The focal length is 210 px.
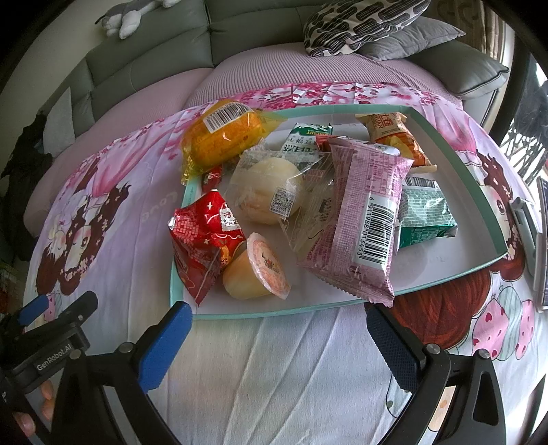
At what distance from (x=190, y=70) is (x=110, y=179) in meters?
0.723

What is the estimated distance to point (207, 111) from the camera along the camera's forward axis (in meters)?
0.167

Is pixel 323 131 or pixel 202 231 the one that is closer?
pixel 202 231

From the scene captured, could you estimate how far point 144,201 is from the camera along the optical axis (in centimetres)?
22.8

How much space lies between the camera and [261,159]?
0.505 ft

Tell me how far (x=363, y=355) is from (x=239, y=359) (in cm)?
8.8

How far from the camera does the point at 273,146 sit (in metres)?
0.227

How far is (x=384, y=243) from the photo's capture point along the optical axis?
103mm

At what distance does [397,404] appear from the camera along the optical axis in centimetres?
9.8

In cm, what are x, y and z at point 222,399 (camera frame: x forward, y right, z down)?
(12.0, -4.1, 11.7)

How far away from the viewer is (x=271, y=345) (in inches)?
5.36

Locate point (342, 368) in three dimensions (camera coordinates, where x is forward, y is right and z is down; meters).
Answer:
(0.120, 0.044, 0.087)

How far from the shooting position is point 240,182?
0.156 metres

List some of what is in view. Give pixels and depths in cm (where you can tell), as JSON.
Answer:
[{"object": "shallow teal-rimmed box", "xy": [455, 160]}, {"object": "green packet", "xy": [425, 212], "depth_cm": 13.2}, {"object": "jelly cup", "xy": [257, 270], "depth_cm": 11.9}, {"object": "pink packet", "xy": [362, 215], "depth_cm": 10.6}, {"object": "red packet", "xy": [202, 236]}, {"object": "orange packet", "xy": [393, 134], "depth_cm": 16.7}]

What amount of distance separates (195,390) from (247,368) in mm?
49

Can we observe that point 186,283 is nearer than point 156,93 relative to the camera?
Yes

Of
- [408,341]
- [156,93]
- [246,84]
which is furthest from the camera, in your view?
[156,93]

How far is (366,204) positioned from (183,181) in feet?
0.515
